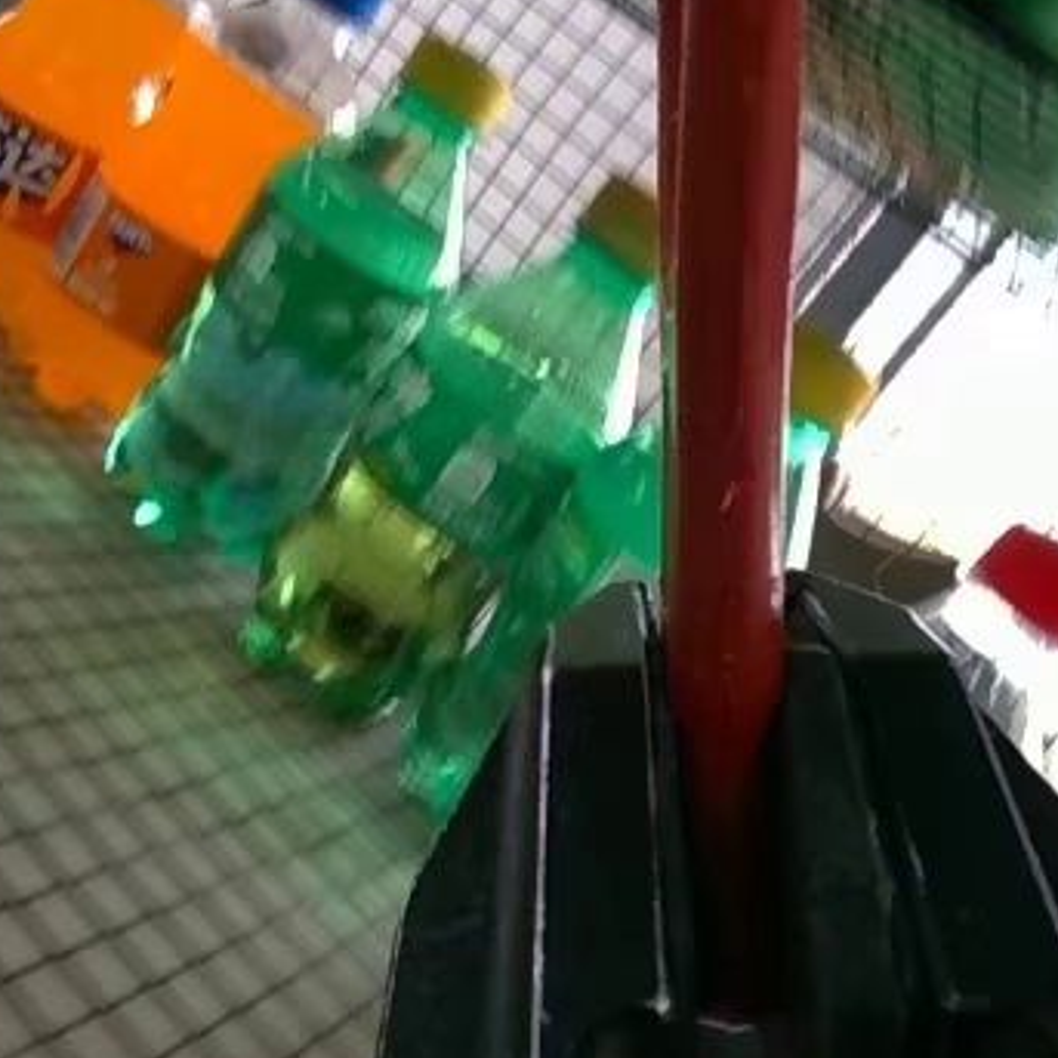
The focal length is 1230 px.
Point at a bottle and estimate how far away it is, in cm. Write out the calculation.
Position in the image: (516, 384)
Edge pixels: (390, 382), (557, 503)
Apparent span = √((557 − 390)² + (503 − 382)²) = 206 px
Real span ≈ 5.2 cm
Depth = focal length × real span ÷ apparent span = 1230 × 5.2 ÷ 206 = 31.0 cm
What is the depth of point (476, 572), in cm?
30.9
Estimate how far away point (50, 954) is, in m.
0.21
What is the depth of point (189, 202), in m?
0.35
